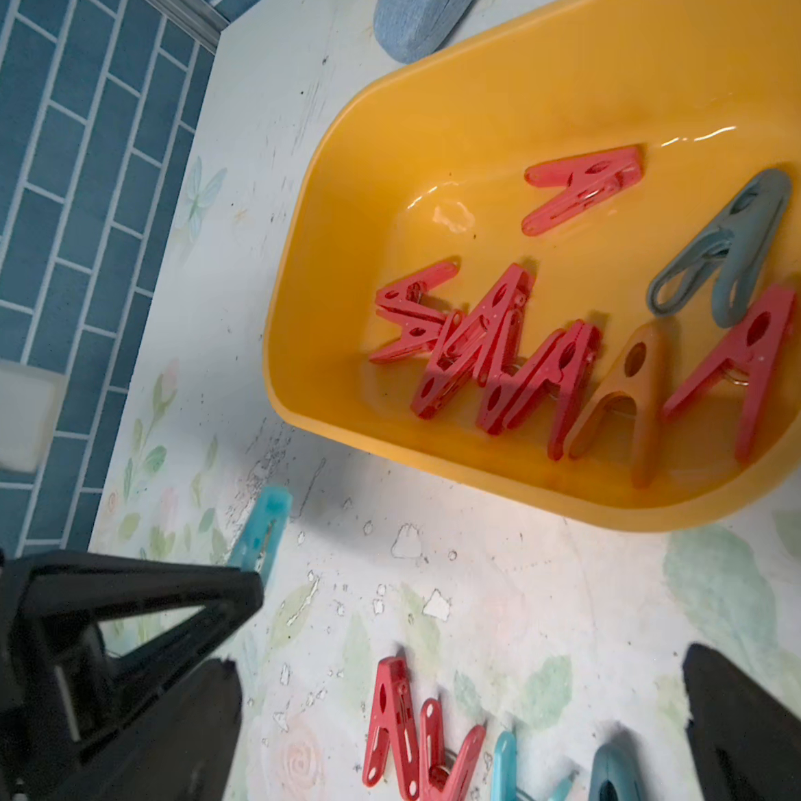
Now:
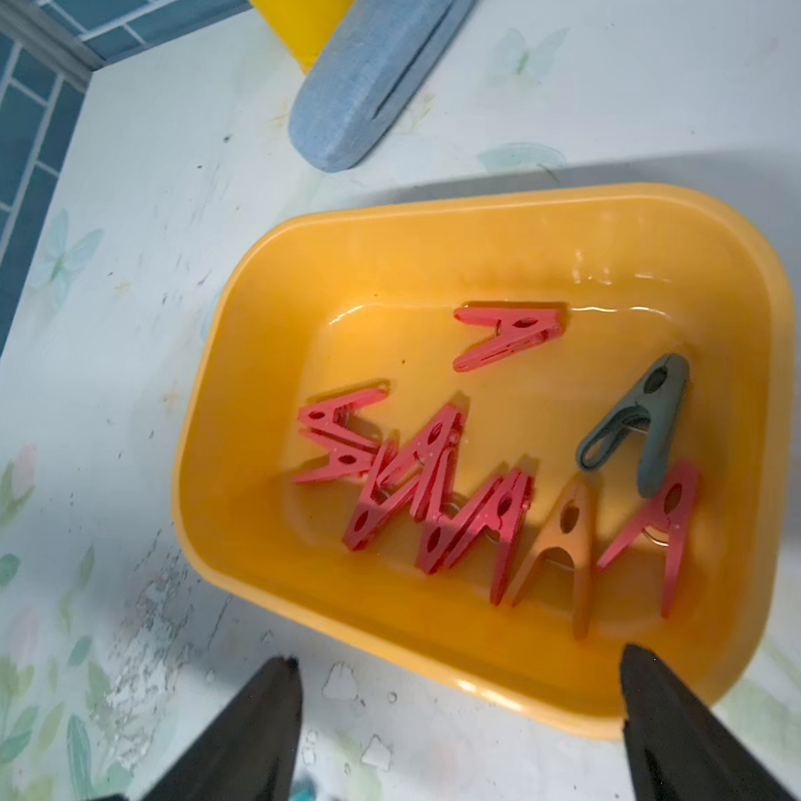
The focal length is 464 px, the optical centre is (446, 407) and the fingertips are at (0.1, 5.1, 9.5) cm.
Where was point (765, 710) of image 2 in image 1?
out of view
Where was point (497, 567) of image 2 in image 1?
[557, 419]
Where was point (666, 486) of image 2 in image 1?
[751, 316]
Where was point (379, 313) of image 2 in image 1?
[452, 192]
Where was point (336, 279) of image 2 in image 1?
[410, 157]
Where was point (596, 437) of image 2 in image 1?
[670, 273]
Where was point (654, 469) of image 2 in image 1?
[734, 292]
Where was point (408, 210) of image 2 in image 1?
[470, 43]
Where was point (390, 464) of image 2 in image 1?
[455, 332]
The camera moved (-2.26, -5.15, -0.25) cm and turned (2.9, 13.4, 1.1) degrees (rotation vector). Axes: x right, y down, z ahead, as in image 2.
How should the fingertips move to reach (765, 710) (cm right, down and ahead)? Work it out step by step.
Match in image 1: out of view, so can't triangulate
Estimated depth ≈ 16.8 cm
Right of the camera ≈ 11.6 cm
Down from the camera ≈ 10.2 cm
Offset = (right, down, depth) - fingertips = (11.6, 10.2, 16.8) - (0.1, 5.1, 9.5) = (11.5, 5.1, 7.3) cm
Between the fingers? no
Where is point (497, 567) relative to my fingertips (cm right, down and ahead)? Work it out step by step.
Match in image 1: (557, 419)
Lens distortion: small, but non-square pixels can throw off triangulation
Estimated depth ≈ 20.7 cm
Right of the camera ≈ 2.3 cm
Down from the camera ≈ 6.6 cm
Offset = (right, down, depth) - fingertips = (2.3, 6.6, 20.7) - (0.1, 5.1, 9.5) = (2.2, 1.5, 11.2) cm
Between the fingers? no
